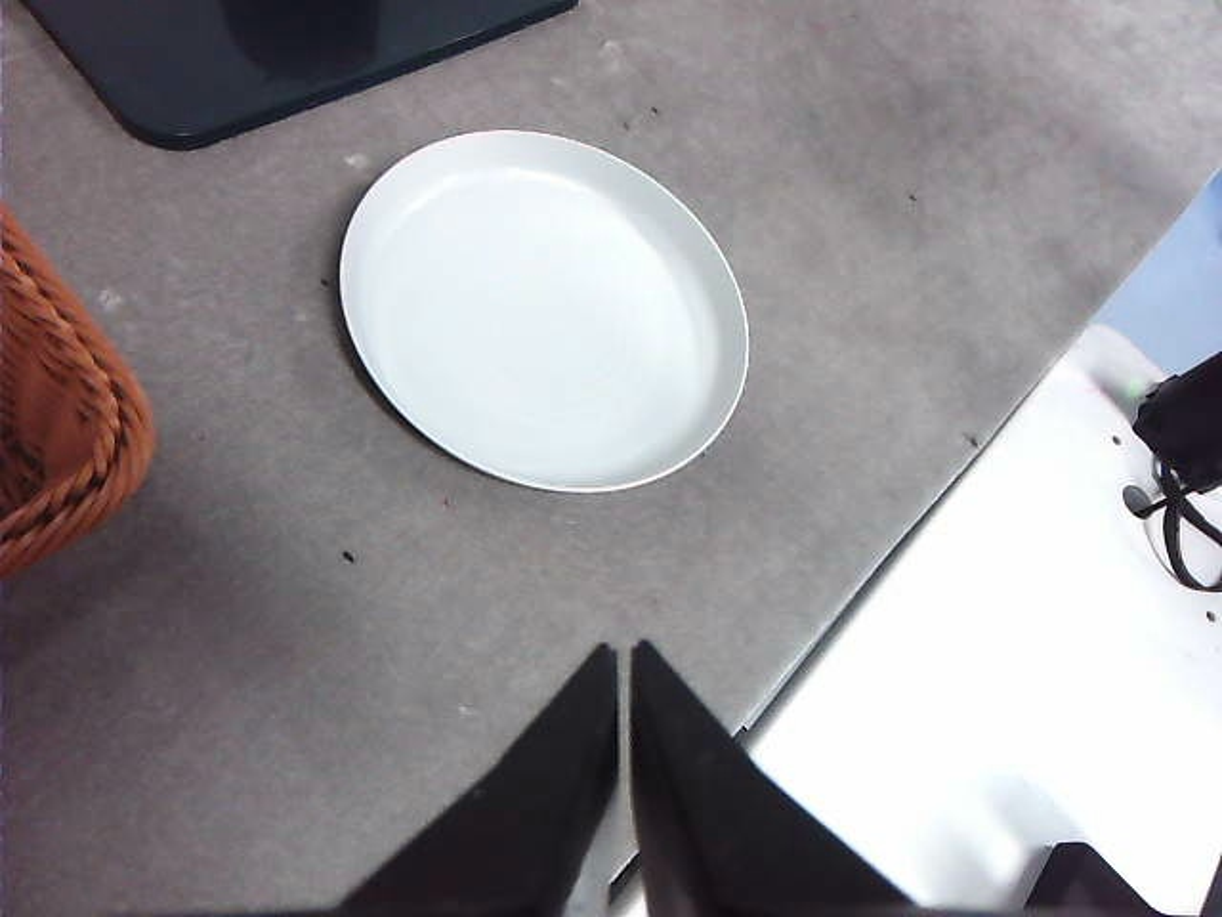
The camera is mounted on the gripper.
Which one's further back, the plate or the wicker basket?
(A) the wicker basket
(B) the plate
B
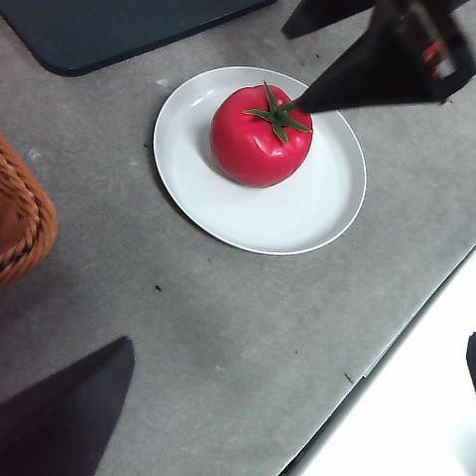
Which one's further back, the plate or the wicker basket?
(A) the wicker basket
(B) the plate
B
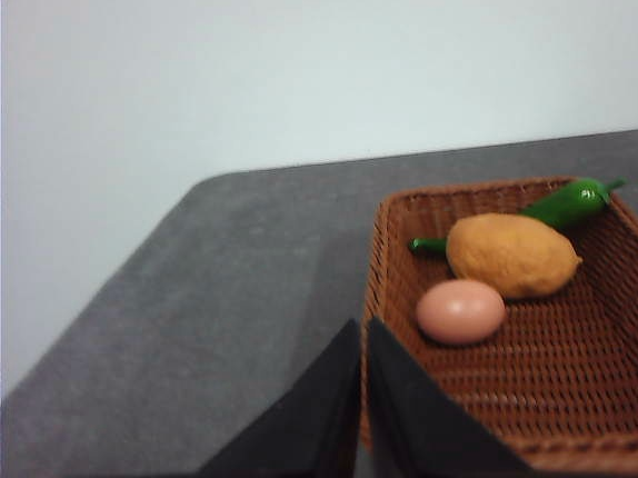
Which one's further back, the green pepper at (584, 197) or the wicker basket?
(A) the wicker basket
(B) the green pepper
B
